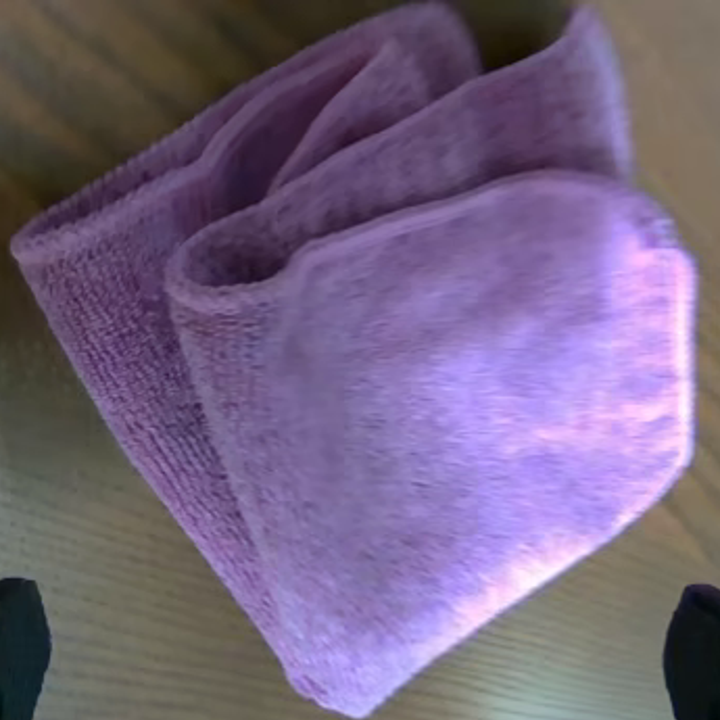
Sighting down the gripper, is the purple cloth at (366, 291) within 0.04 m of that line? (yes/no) yes
